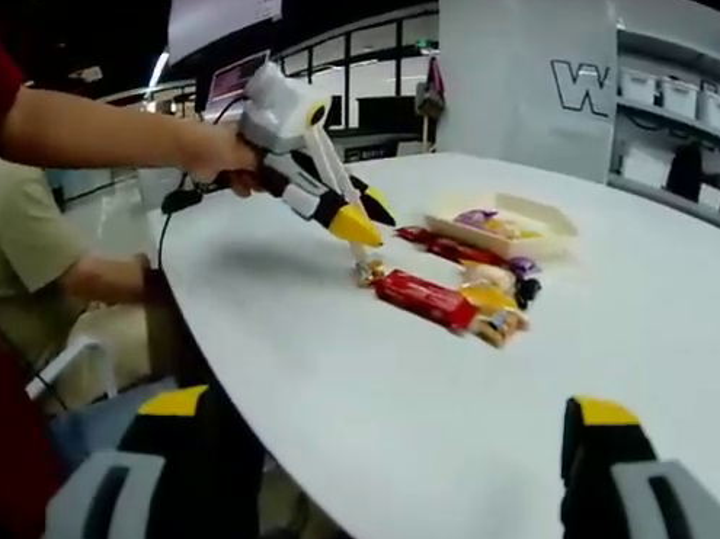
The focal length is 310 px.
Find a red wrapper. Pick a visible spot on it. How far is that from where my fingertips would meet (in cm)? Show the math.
Where the fingertips would meet: at (412, 382), depth ≈ 12.8 cm
Red wrapper: at (418, 295), depth ≈ 23.5 cm
Ahead = object depth - fingertip depth = 23.5 - 12.8 = 10.7 cm
Right of the fingertips ≈ 1.3 cm
Down from the fingertips ≈ -2.6 cm
Distance = √(ahead² + right² + down²) = √(10.7² + 1.3² + (-2.6)²) = 11.1 cm
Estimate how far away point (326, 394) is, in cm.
16.1
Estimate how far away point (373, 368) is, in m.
0.182
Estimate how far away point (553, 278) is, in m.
0.286
